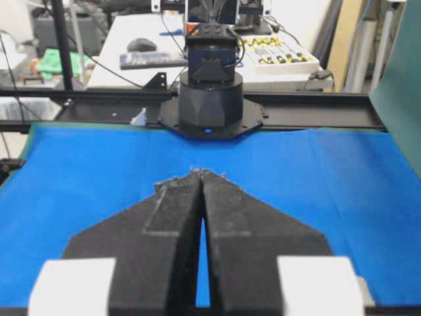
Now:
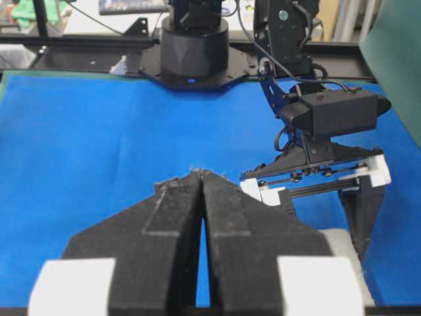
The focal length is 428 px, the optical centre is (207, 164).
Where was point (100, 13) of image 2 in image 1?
[121, 67]
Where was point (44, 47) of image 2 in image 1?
[69, 100]
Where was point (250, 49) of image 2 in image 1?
[263, 100]
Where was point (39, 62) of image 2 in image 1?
[64, 114]
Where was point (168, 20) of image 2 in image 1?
[186, 74]
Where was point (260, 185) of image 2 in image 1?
hidden
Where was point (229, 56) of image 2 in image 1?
[243, 108]
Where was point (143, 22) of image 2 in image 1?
[162, 76]
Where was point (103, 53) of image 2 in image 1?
[124, 105]
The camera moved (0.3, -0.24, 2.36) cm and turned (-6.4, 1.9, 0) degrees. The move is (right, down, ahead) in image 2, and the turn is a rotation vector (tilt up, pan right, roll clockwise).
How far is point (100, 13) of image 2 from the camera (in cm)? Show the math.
In image 1: (121, 67)
Lens distortion: small
With the camera's turn undone = (121, 67) rotated by (6.4, -1.9, 0) degrees = (103, 14)
Parallax in x = 103 − 100 = 3 px, too small to triangulate
Depth by eye ≈ 109.7 cm
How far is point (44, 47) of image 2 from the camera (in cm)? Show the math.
In image 1: (69, 100)
Lens distortion: small
With the camera's turn undone = (69, 100) rotated by (6.4, -1.9, 0) degrees = (50, 49)
Parallax in x = 50 − 44 = 6 px, too small to triangulate
Depth by eye ≈ 87.0 cm
